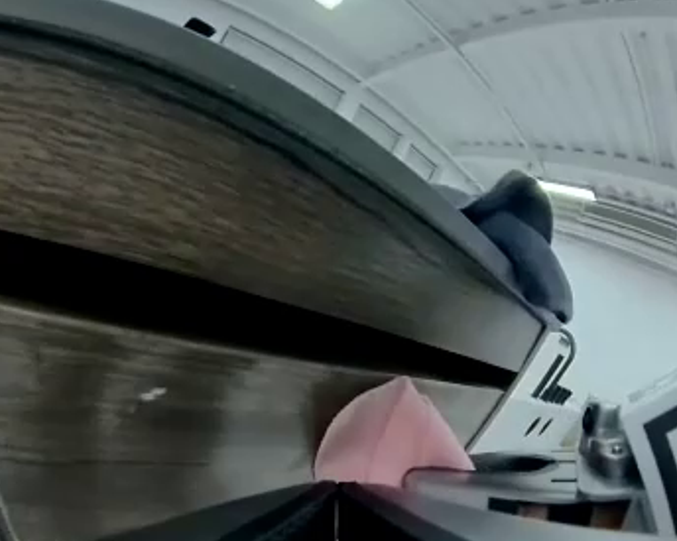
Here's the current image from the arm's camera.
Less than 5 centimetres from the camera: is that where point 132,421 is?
No
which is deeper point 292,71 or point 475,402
Point 292,71
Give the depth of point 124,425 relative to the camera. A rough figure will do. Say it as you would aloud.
Nine centimetres
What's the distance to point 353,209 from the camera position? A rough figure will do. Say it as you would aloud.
Eleven centimetres
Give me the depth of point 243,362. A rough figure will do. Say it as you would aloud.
Eleven centimetres
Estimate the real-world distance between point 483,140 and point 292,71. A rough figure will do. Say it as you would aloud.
Two hundred fifty-seven centimetres
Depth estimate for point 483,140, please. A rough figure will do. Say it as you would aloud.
Three hundred eighty-seven centimetres
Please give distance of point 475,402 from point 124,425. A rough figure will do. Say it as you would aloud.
Twenty-six centimetres
